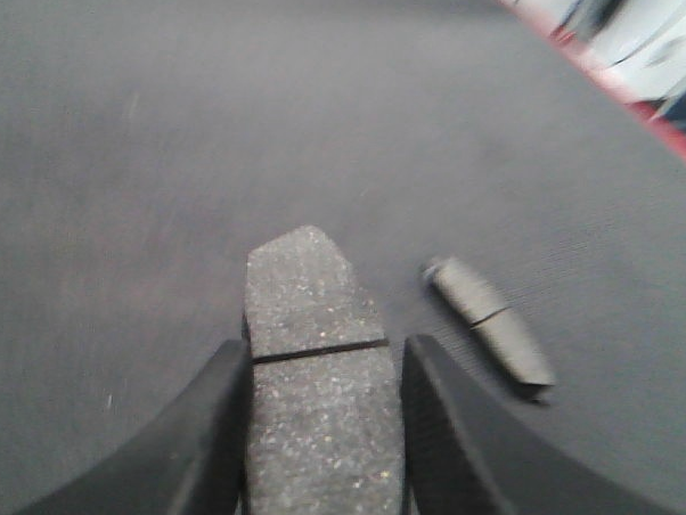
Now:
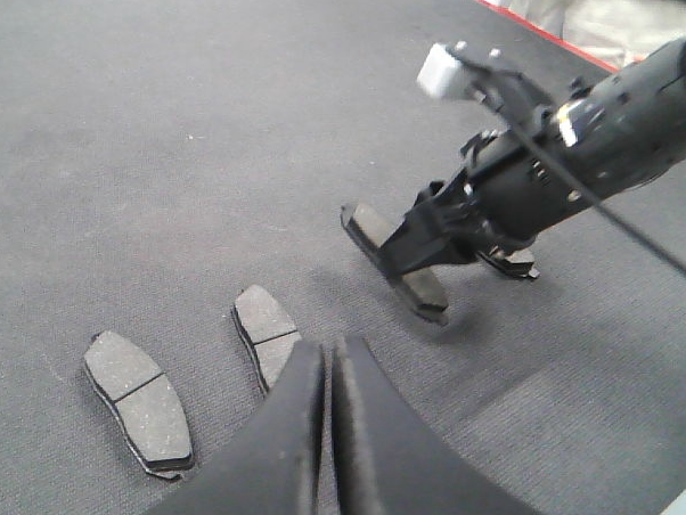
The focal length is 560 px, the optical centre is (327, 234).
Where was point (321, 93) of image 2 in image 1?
[319, 77]
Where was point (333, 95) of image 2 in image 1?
[333, 82]
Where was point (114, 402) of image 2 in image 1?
out of view
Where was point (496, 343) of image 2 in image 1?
hidden
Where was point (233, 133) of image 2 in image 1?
[192, 111]
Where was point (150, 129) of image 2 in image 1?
[79, 81]
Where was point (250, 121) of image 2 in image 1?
[219, 97]
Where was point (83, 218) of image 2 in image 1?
out of view
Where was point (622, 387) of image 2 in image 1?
out of view
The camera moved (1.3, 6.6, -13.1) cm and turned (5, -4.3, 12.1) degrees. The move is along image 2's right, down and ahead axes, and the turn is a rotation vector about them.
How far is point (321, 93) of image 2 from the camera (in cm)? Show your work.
Same point in image 1: (319, 77)
Lens distortion: small
With the camera's turn undone = (319, 77) rotated by (-5, 4.3, -12.1) degrees = (333, 129)
Shift in y = 129 - 93 = 36 px
Pixels from centre = 129 - 234 = -105 px
Depth = (focal length * move down - pixels from centre * move ahead) / shift = (560 * 6.6 - (-105) * (-13.1)) / 36 = (3696 - 1375.5) / 36 = 2320.5 / 36 = 64.5 cm
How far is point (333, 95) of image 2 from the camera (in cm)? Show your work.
Same point in image 1: (333, 82)
Lens distortion: small
With the camera's turn undone = (333, 82) rotated by (-5, 4.3, -12.1) degrees = (348, 131)
Shift in y = 131 - 95 = 36 px
Pixels from centre = 131 - 234 = -103 px
Depth = (focal length * move down - pixels from centre * move ahead) / shift = (560 * 6.6 - (-103) * (-13.1)) / 36 = (3696 - 1349.3) / 36 = 2346.7 / 36 = 65.2 cm
